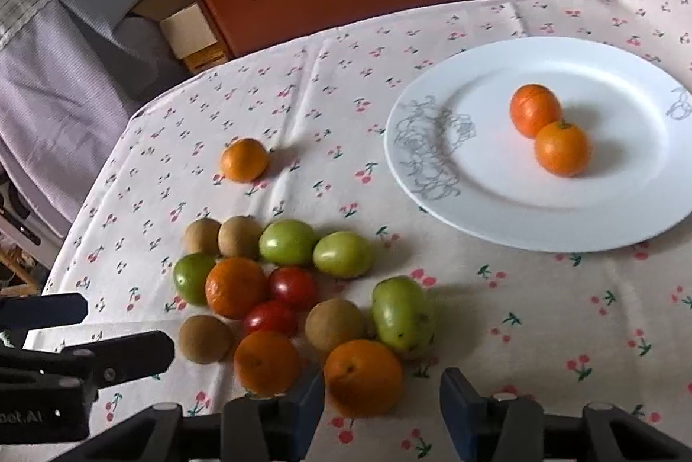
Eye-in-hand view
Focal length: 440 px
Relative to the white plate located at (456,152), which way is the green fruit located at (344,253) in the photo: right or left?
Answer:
left
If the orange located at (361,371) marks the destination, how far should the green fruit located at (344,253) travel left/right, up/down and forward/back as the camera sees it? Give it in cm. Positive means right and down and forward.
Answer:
[1.0, 4.8, -4.8]
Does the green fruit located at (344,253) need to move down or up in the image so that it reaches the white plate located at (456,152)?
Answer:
up
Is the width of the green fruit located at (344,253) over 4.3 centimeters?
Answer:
No
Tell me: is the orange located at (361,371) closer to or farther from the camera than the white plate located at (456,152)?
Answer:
closer
